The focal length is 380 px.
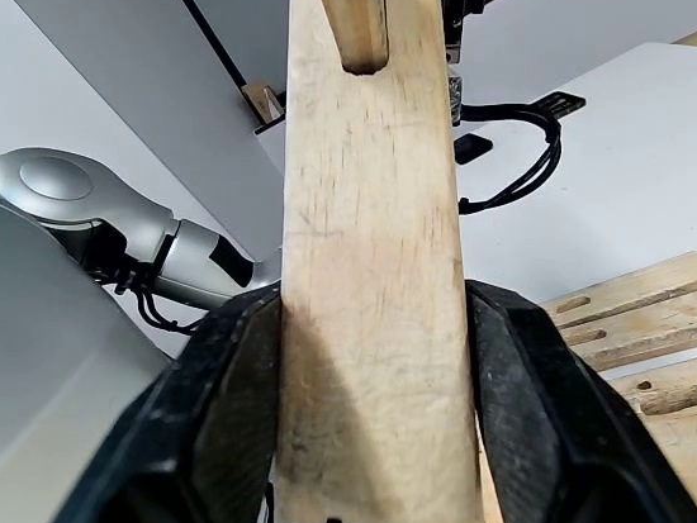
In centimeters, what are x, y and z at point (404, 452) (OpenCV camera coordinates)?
(1.1, 3.8, 7.4)

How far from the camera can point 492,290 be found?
84 millimetres

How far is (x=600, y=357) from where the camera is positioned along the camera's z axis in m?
0.279

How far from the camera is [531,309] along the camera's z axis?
70 mm

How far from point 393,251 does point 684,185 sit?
495mm

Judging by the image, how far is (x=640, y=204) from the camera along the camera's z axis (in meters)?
0.424

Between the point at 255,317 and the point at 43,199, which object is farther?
the point at 43,199

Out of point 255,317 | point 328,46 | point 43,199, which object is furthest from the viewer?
point 43,199

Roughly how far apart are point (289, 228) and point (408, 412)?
0.162 ft

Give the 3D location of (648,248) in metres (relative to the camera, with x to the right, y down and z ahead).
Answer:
(0.296, -0.012, 0.367)

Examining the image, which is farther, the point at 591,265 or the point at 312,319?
the point at 591,265

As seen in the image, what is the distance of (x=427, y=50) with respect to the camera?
102 millimetres

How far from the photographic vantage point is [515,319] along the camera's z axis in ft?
0.222

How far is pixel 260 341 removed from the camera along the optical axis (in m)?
0.073

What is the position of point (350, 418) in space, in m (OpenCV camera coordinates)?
(0.000, 0.032, 0.077)

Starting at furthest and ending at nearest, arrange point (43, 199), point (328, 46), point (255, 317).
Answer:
1. point (43, 199)
2. point (328, 46)
3. point (255, 317)

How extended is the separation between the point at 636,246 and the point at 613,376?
0.584ft

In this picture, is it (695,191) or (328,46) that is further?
(695,191)

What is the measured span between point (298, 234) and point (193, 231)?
287mm

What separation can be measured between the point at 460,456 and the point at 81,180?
0.351 metres

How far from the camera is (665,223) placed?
38.2cm

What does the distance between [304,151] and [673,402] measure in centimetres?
27.9

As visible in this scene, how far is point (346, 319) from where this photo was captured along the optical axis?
84 millimetres
